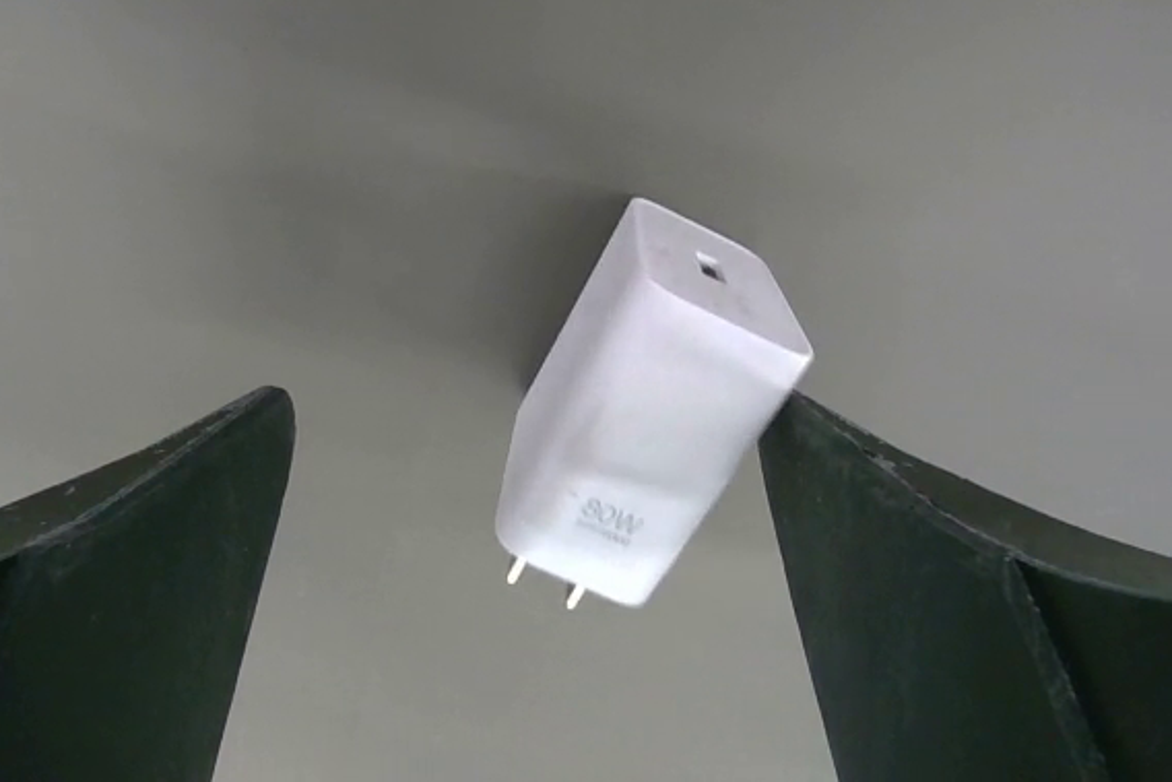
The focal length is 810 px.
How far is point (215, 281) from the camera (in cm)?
18.5
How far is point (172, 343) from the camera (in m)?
0.191
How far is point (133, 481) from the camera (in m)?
0.097
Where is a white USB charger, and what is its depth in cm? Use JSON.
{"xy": [679, 349], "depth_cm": 12.2}
